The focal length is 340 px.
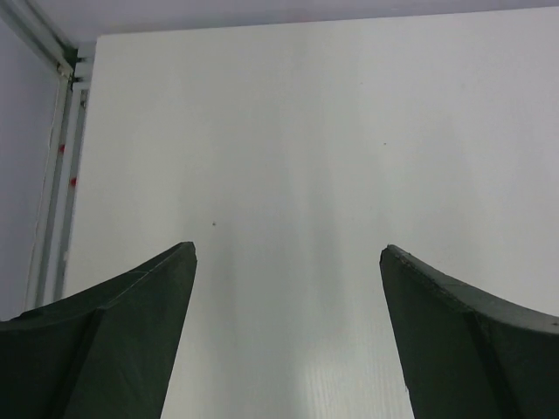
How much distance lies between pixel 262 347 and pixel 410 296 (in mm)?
226

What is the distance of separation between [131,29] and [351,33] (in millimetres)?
273

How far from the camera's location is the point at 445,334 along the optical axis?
8.6 cm

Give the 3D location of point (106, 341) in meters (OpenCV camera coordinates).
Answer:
(-0.041, 0.030, 0.077)

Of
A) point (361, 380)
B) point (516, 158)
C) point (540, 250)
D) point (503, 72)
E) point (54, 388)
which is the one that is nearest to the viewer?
point (54, 388)

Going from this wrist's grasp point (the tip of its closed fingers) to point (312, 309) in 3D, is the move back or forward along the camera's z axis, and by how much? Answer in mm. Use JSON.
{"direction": "forward", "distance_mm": 165}

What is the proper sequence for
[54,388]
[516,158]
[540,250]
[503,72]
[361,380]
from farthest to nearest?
1. [503,72]
2. [516,158]
3. [540,250]
4. [361,380]
5. [54,388]

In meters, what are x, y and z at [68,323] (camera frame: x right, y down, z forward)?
(-0.042, 0.022, 0.066)

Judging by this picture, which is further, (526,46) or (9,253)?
(526,46)

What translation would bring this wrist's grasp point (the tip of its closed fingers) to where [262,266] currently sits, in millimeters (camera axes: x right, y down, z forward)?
(-21, 35, 178)

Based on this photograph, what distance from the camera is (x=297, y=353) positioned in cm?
30.4

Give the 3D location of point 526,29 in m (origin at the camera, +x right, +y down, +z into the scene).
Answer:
(0.291, -0.217, 0.406)

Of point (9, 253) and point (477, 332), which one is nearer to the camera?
point (477, 332)

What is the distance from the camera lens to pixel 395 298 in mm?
127

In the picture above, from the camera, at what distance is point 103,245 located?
337 millimetres

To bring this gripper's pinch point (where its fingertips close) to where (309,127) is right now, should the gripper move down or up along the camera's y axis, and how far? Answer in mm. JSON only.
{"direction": "up", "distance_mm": 109}

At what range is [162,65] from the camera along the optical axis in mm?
401

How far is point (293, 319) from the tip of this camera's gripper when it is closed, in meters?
0.182

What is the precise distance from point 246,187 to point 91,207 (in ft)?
0.531

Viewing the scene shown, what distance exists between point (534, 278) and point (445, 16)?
32.0 cm

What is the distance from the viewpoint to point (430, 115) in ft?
1.224

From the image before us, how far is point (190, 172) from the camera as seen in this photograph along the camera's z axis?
35.8 centimetres

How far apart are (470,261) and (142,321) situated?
1.040 ft

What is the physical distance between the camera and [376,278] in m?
0.322

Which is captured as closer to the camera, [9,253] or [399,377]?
[399,377]

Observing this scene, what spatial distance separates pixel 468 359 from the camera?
75 millimetres

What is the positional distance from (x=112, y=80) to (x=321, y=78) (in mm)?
245
